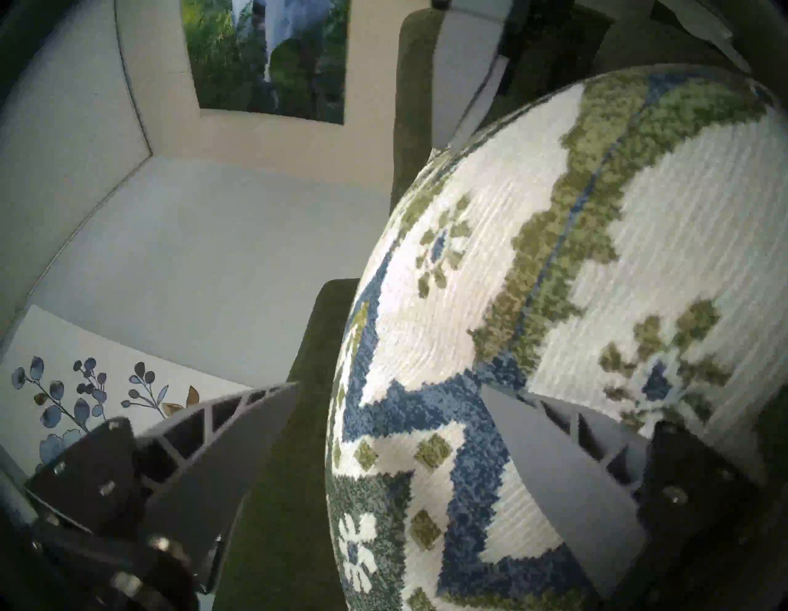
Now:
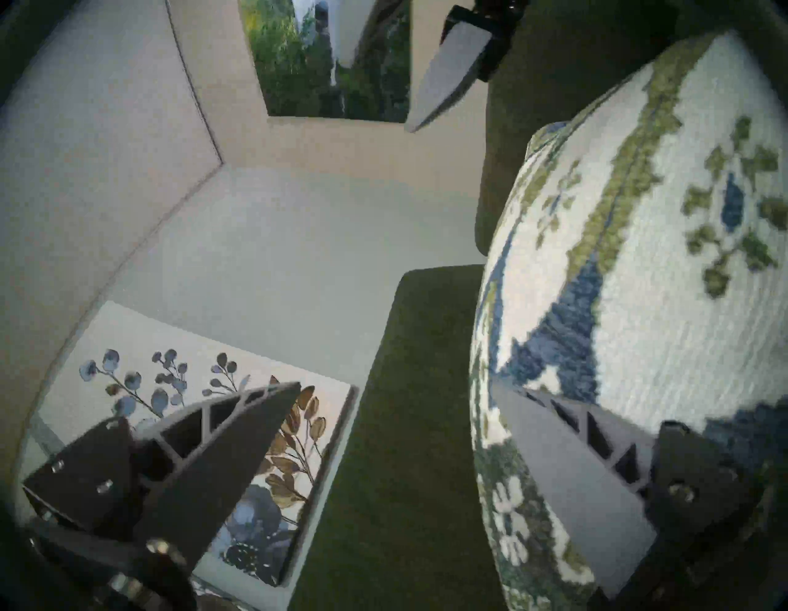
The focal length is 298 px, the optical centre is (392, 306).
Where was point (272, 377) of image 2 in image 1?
[191, 388]
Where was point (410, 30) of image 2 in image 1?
[347, 30]
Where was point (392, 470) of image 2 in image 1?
[297, 487]
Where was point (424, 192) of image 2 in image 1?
[358, 194]
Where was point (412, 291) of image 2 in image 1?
[329, 304]
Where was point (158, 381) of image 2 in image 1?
[79, 391]
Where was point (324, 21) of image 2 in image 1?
[261, 16]
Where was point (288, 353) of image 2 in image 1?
[209, 361]
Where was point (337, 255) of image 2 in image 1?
[265, 257]
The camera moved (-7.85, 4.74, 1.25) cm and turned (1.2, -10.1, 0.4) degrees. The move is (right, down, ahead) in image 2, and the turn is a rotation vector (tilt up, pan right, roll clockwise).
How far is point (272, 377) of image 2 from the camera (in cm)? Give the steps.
In image 1: (191, 388)
Lens distortion: too large to triangulate
Depth ≈ 98.9 cm
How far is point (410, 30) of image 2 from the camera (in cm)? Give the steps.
In image 1: (347, 30)
Lens distortion: too large to triangulate
Depth ≈ 106.0 cm
